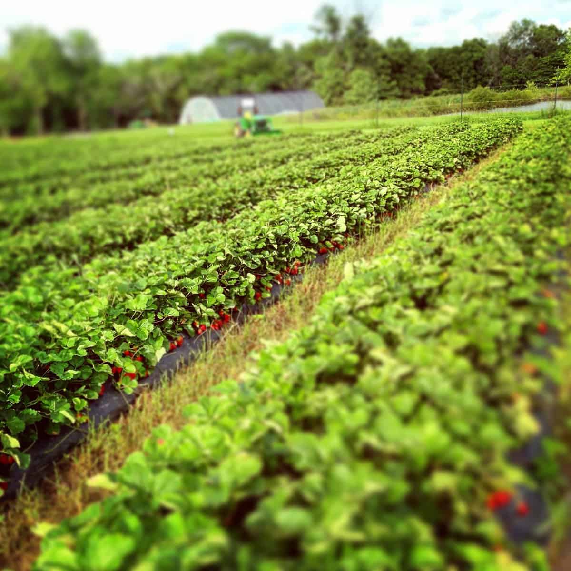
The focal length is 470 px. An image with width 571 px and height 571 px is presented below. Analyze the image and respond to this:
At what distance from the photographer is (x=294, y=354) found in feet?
7.54

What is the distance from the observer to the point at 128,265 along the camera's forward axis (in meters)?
5.36

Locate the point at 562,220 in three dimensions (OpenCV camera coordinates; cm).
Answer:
(142, -33, 239)

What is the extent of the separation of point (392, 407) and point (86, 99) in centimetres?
1497

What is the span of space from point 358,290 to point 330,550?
1.62 m

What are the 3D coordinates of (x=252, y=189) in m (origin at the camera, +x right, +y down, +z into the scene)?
(-0.55, -1.62, 7.84)

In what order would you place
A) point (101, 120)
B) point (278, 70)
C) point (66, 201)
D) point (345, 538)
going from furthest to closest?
point (278, 70)
point (101, 120)
point (66, 201)
point (345, 538)

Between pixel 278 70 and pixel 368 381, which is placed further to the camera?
pixel 278 70

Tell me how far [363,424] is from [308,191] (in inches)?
183

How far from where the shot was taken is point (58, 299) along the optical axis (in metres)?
4.63

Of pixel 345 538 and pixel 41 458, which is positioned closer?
pixel 345 538

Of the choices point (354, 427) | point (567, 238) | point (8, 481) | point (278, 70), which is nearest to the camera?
point (354, 427)

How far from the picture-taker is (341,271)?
13.7 ft

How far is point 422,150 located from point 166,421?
4441 millimetres

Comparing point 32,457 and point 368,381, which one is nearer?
point 368,381

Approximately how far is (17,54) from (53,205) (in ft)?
15.6

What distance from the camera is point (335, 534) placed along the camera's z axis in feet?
3.69

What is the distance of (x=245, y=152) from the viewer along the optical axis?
49.8ft

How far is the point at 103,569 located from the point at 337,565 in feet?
2.38

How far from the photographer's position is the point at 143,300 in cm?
362

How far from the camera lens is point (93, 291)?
5.17m

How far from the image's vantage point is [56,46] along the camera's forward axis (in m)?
12.9

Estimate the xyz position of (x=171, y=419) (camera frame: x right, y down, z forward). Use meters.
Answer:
(-0.74, 0.87, 3.02)
